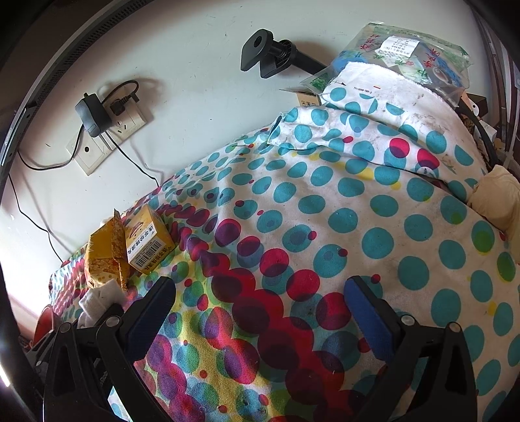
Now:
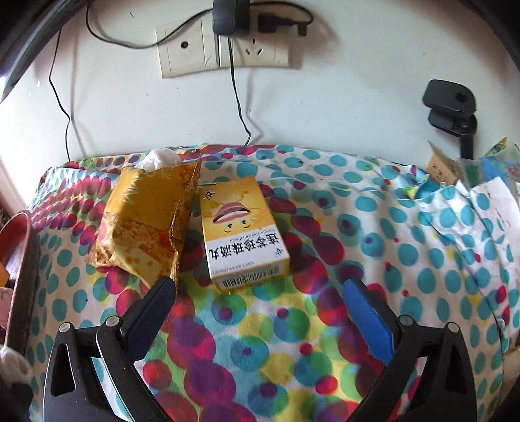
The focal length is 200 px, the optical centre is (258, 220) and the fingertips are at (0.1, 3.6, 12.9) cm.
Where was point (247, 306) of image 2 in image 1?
[158, 274]
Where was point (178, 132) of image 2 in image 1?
[117, 203]
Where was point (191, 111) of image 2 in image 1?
[115, 186]
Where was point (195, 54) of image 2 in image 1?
[95, 151]
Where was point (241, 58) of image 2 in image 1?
[119, 137]
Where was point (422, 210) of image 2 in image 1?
[277, 145]
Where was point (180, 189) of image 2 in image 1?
[113, 232]
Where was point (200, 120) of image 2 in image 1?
[123, 188]
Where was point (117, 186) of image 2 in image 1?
[86, 248]
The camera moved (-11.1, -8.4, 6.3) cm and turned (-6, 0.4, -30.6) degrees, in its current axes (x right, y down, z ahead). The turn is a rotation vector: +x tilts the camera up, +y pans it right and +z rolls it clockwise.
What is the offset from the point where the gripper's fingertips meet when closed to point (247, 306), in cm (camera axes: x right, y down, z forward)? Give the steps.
In image 1: (158, 274)
Lens distortion: large, but it has little effect on this depth
Corrected for the turn = (158, 274) rotated by (6, -0.4, 30.6) degrees = (149, 195)
Disparity in y = 195 - 306 = -111 px
Pixels from centre = 195 - 220 = -25 px
Depth = (focal length × move down - pixels from centre × move ahead) / disparity = (200 × (-8.4) - (-25) × 6.3) / (-111) = (-1680 - (-157.5)) / (-111) = -1522.5 / (-111) = 13.7 cm
Right of the camera ≈ -0.8 cm
Down from the camera ≈ 6.3 cm
Offset = (right, down, depth) - fingertips = (-0.8, 6.3, 13.7) - (0.1, 3.6, 12.9) = (-0.9, 2.7, 0.8) cm
Is that point where the fingertips would close? no
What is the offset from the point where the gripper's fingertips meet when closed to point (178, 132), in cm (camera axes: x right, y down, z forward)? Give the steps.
In image 1: (117, 203)
Lens distortion: too large to triangulate
Estimated depth ≈ 27.0 cm
Right of the camera ≈ -12.4 cm
Down from the camera ≈ -13.6 cm
Offset = (right, down, depth) - fingertips = (-12.4, -13.6, 27.0) - (0.1, 3.6, 12.9) = (-12.5, -17.2, 14.1) cm
Is that point where the fingertips would close? no
